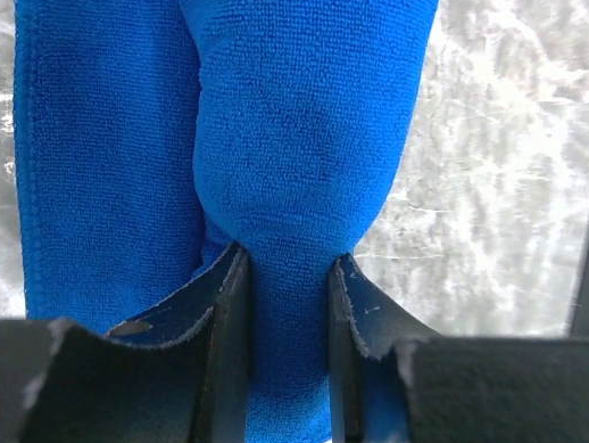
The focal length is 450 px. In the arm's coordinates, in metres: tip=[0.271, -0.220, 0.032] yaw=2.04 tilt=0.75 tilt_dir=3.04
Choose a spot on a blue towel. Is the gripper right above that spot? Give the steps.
Blue towel: pixel (307, 27)
Where the gripper would land: (266, 224)
Offset right in the image ≈ -0.008 m (measured in the arm's xy plane; from this camera angle, the point appears right of the landing spot)
Offset up in the image ≈ 0.067 m
Image right, in the arm's axes = (cos(yaw), sin(yaw)) = (cos(2.04), sin(2.04)) = (-0.452, 0.892)
Image up, in the arm's axes = (-sin(yaw), cos(yaw)) = (-0.892, -0.452)
Move = offset right · image right + offset up · image up = -0.008 · (-0.452, 0.892) + 0.067 · (-0.892, -0.452) = (-0.056, -0.037) m
Goal = tip + move = (0.271, -0.220) + (-0.056, -0.037) = (0.215, -0.257) m
Distance to move = √((-0.056)² + (-0.037)²) = 0.067 m
Lined up (within 0.02 m)? 0.067 ≥ 0.02, so no
